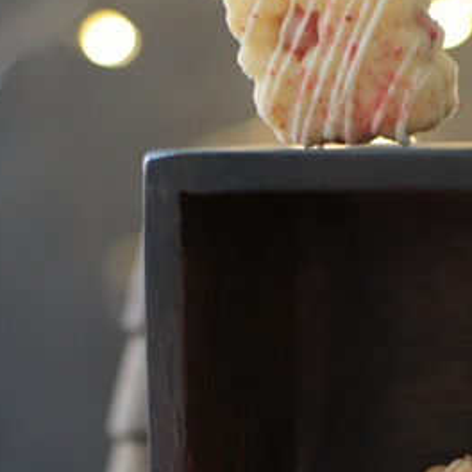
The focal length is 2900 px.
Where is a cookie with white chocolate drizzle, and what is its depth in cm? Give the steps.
Location: (342, 49)
Edges: (226, 2), (456, 95)
Size in pixels = √((456 - 226)² + (95 - 2)²) = 248 px
Real size ≈ 4.7 cm
Depth = focal length × real size / size in pixels = 2900 × 4.7 / 248 = 55.0 cm
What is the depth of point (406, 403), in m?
0.586
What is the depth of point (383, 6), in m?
0.538
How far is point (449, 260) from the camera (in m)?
0.576
